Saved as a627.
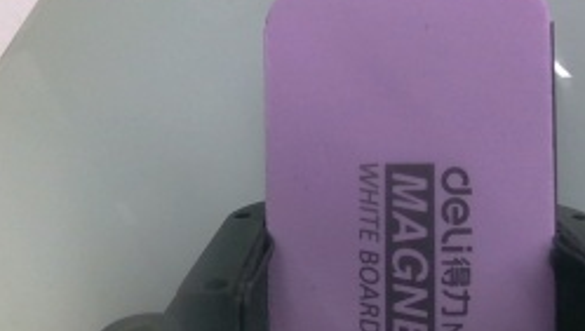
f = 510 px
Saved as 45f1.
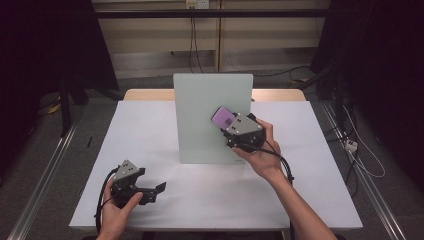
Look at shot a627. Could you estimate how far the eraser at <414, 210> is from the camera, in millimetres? About 82 mm.
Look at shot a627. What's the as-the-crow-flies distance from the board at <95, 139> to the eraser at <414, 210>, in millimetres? About 126 mm.
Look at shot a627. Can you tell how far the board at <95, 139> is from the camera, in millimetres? About 176 mm.
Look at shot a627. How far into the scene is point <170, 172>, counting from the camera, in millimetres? About 159 mm.
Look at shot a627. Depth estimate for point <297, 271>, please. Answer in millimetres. About 86 mm.
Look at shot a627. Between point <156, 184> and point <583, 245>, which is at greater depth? Point <156, 184>.
